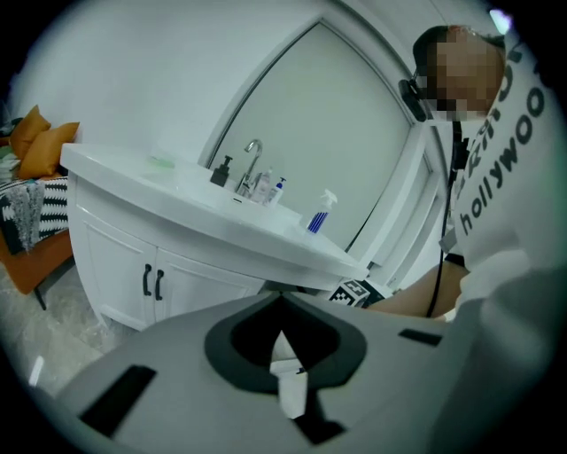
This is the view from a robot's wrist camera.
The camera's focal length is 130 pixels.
If I'm looking through this camera, how far away is the blue-and-white spray bottle at (x=322, y=215)?
(A) 0.490 m
(B) 0.972 m
(C) 0.690 m
(D) 1.369 m
(C) 0.690 m
Calculate the distance from the black pump bottle at (x=220, y=172) to the blue-and-white spray bottle at (x=322, y=215).
(A) 0.540 m
(B) 0.872 m
(A) 0.540 m
The spot at (x=220, y=199) or the spot at (x=384, y=154), which one's closer?
(A) the spot at (x=384, y=154)
(B) the spot at (x=220, y=199)
(B) the spot at (x=220, y=199)
Does the gap between the lens and the spot at (x=299, y=210) exceed 0.7 m?
(A) No
(B) Yes
(B) Yes
